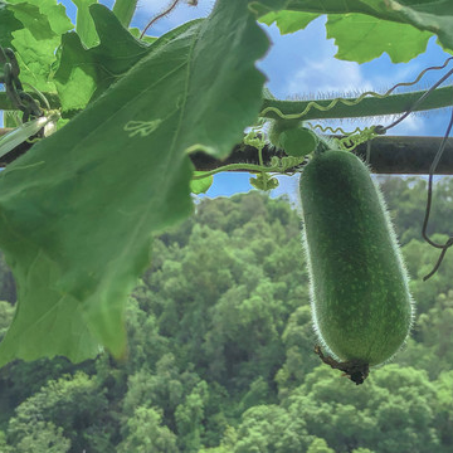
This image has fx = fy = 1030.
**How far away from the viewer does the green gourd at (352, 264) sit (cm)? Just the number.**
68.0

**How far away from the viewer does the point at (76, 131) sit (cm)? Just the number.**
53.0

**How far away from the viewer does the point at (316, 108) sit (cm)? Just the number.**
69.6

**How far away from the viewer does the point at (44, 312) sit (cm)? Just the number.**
58.3

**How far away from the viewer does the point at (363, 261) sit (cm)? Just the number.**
67.9

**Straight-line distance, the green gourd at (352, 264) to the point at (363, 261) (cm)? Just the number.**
0.7

